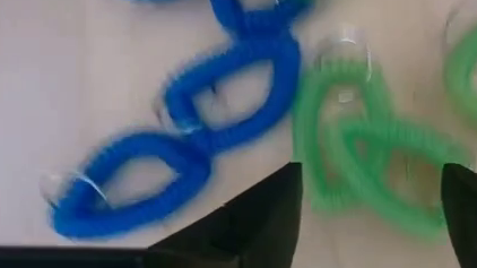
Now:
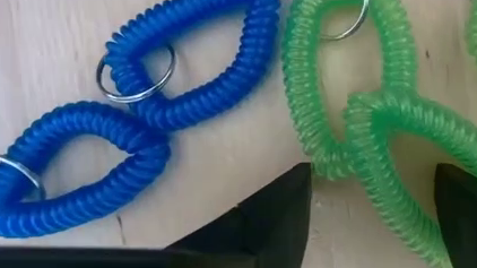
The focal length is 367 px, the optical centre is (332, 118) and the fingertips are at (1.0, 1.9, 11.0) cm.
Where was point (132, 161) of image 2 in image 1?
[181, 178]
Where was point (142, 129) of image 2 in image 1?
[191, 153]
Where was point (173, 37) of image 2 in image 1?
[216, 81]
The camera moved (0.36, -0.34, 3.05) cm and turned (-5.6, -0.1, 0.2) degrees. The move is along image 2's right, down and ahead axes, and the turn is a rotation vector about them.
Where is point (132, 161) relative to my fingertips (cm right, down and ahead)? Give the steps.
Same point in image 1: (181, 178)
Lens distortion: small
Corrected for the turn = (181, 178) rotated by (5.6, 0.1, -0.2) degrees = (184, 142)
Parallax in x = 184 - 132 = 52 px
Pixels from centre = 184 - 332 = -148 px
Depth = (focal length * move right - pixels from centre * move ahead) / parallax = (367 * 0.36 - (-148) * 3.05) / 52 = (132.12 - (-451.4)) / 52 = 583.52 / 52 = 11.2 cm
Right of the camera = (x - centre x) * depth / focal length = (132 - 332) * 11.2 / 367 = -6.1 cm
Down from the camera = (y - centre y) * depth / focal length = (161 - 118) * 11.2 / 367 = 1.3 cm
From the fingertips = (right, down, depth) - fingertips = (-6.1, 1.3, 11.2) - (1.0, 1.9, 11.0) = (-7.1, -0.6, 0.2) cm
If I closed now, would that point be between the fingertips? no
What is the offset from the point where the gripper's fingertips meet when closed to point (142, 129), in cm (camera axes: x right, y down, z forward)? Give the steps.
Same point in image 1: (191, 153)
Lens distortion: small
Corrected for the turn = (191, 153) rotated by (5.6, 0.1, -0.2) degrees = (192, 118)
Parallax in x = 192 - 142 = 50 px
Pixels from centre = 192 - 332 = -140 px
Depth = (focal length * move right - pixels from centre * move ahead) / parallax = (367 * 0.36 - (-140) * 3.05) / 50 = (132.12 - (-427)) / 50 = 559.12 / 50 = 11.2 cm
Right of the camera = (x - centre x) * depth / focal length = (142 - 332) * 11.2 / 367 = -5.8 cm
Down from the camera = (y - centre y) * depth / focal length = (129 - 118) * 11.2 / 367 = 0.3 cm
From the fingertips = (right, down, depth) - fingertips = (-5.8, 0.3, 11.2) - (1.0, 1.9, 11.0) = (-6.8, -1.6, 0.2) cm
If I closed now, would that point be between the fingertips? no
